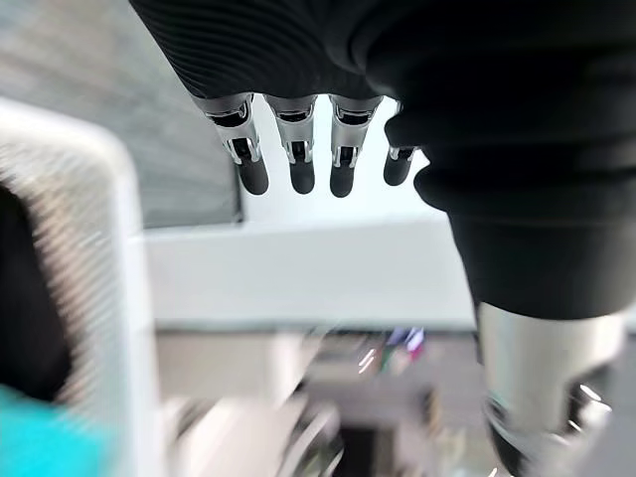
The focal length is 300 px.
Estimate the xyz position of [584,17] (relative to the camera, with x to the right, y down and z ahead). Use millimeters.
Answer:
(37, -33, 42)

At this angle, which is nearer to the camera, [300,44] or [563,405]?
[300,44]

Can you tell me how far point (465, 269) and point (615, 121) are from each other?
0.045 metres

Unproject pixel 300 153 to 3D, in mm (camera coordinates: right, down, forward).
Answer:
(-14, -50, 160)

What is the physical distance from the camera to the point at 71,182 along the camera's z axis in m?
0.241

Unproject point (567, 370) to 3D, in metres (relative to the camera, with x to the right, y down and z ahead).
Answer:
(0.066, 0.033, 0.082)

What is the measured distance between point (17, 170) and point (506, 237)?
1.016 ft

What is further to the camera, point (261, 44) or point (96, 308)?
point (96, 308)

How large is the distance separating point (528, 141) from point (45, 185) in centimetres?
31.7

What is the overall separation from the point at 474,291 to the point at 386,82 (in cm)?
6.1

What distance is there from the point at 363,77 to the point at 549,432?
0.445 feet

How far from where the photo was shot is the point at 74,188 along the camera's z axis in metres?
0.242

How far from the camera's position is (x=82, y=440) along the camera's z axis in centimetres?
20.8

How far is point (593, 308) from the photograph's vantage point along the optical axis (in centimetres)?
7.1

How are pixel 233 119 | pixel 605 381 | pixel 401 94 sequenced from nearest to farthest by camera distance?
1. pixel 401 94
2. pixel 605 381
3. pixel 233 119

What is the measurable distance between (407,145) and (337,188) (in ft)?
0.405

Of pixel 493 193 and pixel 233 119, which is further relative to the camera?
pixel 233 119

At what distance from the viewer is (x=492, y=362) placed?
106 mm

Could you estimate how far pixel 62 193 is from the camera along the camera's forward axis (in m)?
0.244

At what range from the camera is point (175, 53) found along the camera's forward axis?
7.7cm

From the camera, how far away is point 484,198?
65 mm

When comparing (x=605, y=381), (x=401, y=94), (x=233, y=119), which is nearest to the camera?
(x=401, y=94)

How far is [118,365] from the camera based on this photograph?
250 millimetres
